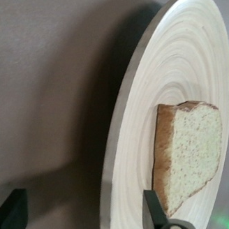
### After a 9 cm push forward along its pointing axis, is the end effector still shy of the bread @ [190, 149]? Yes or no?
Yes

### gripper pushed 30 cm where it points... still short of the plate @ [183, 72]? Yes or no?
No

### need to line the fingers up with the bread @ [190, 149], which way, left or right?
Right

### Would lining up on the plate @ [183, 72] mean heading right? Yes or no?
Yes

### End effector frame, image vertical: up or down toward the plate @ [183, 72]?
Up

